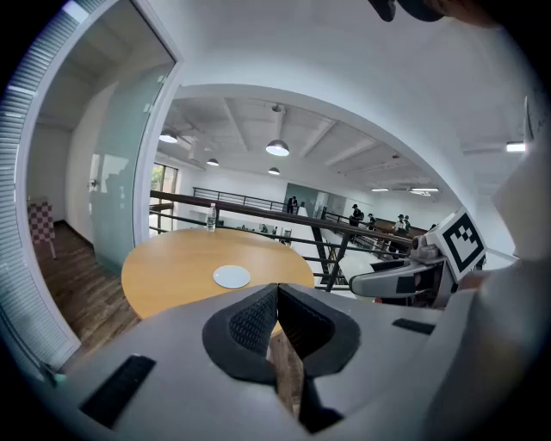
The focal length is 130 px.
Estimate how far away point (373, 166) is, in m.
4.744
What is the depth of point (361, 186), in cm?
663.4
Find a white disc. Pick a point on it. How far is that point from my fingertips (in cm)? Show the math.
Where the fingertips would meet: at (285, 279), depth ≈ 11.0 cm
White disc: at (231, 276), depth ≈ 49.7 cm
Ahead = object depth - fingertip depth = 49.7 - 11.0 = 38.7 cm
Right of the fingertips ≈ -19.7 cm
Down from the fingertips ≈ 18.6 cm
Total distance = sqrt(ahead^2 + right^2 + down^2) = sqrt(38.7^2 + (-19.7)^2 + 18.6^2) = 47.2 cm
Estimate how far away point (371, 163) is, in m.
4.600
